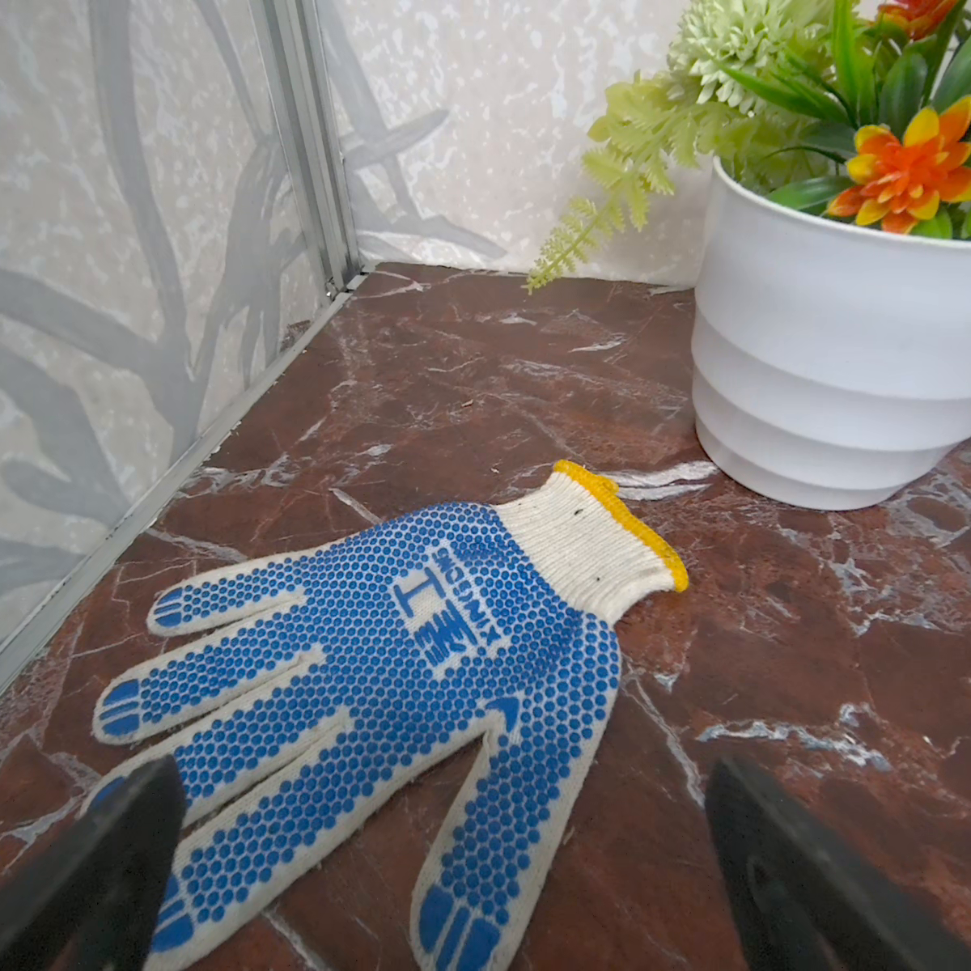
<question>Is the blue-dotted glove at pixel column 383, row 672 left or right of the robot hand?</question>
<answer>left</answer>
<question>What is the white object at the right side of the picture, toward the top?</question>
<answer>A flower pot</answer>
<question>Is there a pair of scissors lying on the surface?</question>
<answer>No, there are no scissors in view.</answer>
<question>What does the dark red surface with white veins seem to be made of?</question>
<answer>It seems to be made of marble or a marble-look material.</answer>
